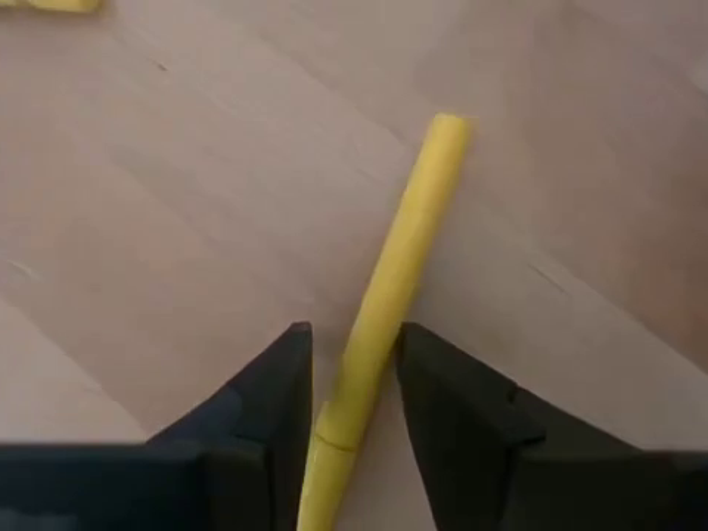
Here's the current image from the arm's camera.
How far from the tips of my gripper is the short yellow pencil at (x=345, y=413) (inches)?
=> 0.6 inches
